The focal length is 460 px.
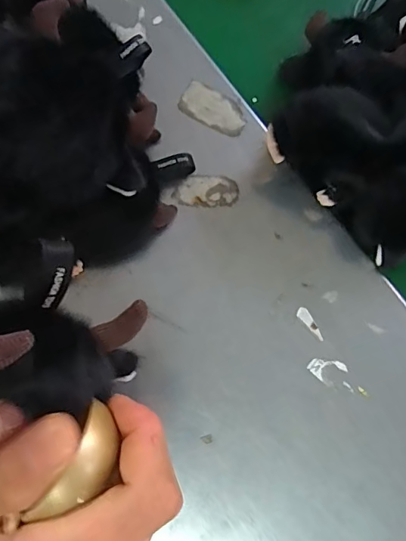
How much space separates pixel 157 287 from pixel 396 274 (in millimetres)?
166

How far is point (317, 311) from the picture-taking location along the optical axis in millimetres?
302

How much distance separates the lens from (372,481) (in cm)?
27.7

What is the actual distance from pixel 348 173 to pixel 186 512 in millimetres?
225

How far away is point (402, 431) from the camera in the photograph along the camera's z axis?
28.6cm

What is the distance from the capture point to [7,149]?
219 millimetres

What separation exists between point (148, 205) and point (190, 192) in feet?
0.14

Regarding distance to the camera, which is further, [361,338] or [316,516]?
[361,338]

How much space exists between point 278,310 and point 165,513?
17.6 centimetres

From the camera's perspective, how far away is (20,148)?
221mm

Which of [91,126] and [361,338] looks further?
[361,338]

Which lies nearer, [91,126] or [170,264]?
[91,126]

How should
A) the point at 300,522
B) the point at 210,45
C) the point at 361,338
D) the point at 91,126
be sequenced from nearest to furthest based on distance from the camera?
the point at 91,126 < the point at 300,522 < the point at 361,338 < the point at 210,45

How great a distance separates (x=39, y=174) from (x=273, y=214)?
0.16 metres

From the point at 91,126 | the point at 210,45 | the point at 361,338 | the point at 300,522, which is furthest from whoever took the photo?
the point at 210,45

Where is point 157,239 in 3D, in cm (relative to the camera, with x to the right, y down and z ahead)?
(-3.0, -2.0, 30.2)

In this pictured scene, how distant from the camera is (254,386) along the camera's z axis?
0.942 feet

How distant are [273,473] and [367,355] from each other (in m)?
0.09

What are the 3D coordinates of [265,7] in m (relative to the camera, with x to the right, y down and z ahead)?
(0.048, -0.209, 0.389)

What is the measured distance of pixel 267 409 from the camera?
0.930 feet

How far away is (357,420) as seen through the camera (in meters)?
0.29

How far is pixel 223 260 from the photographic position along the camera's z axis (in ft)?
0.99

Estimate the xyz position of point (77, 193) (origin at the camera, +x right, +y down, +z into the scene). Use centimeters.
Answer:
(-6.7, -4.0, 24.5)
